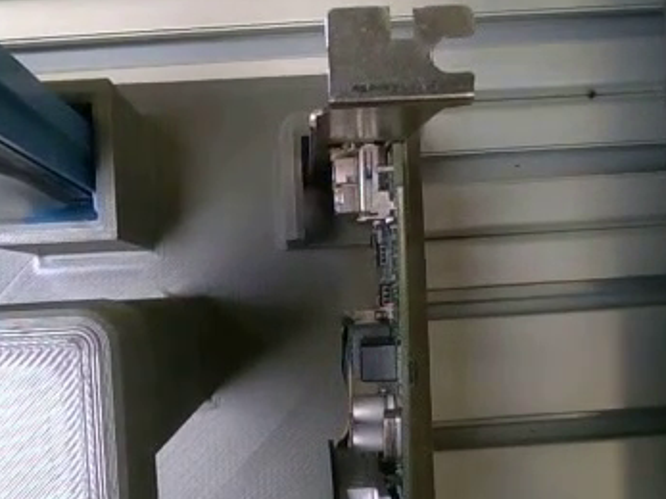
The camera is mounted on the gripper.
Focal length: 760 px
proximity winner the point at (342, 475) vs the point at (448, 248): point at (342, 475)
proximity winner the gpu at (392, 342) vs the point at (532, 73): gpu at (392, 342)
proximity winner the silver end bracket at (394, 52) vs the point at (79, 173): silver end bracket at (394, 52)
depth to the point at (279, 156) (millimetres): 219
